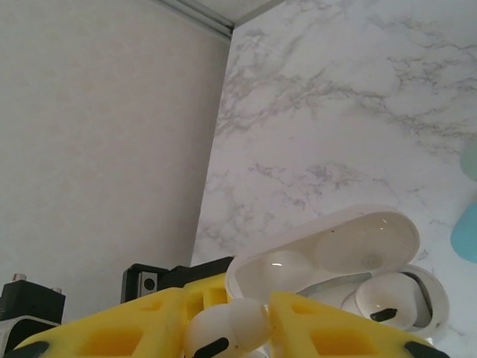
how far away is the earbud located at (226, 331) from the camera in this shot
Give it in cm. 8.6 cm
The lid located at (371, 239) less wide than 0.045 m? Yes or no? Yes
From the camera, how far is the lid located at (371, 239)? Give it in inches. 3.9 in
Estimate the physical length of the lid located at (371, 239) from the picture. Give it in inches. 2.3 in
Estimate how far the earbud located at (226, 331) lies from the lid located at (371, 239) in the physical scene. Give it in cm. 4.8 cm
